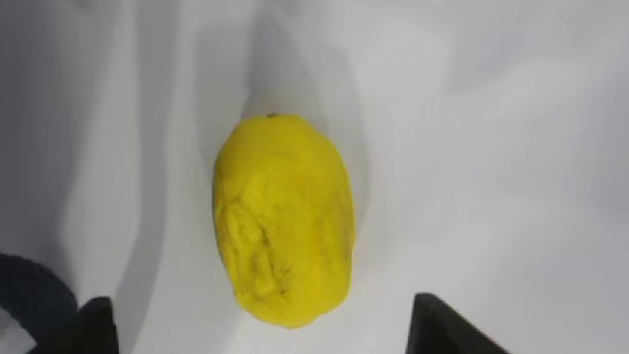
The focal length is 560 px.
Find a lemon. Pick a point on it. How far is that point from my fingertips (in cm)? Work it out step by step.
Where the fingertips would meet: at (259, 334), depth: about 12.1 cm
Lemon: at (284, 220), depth: about 17.4 cm
Ahead = object depth - fingertip depth = 17.4 - 12.1 = 5.3 cm
Right of the fingertips: about 0.7 cm
Down from the fingertips: about -2.4 cm
Total distance = sqrt(ahead^2 + right^2 + down^2) = sqrt(5.3^2 + 0.7^2 + (-2.4)^2) = 5.9 cm
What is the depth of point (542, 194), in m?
0.207
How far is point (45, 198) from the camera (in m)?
0.221
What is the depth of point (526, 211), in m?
0.209
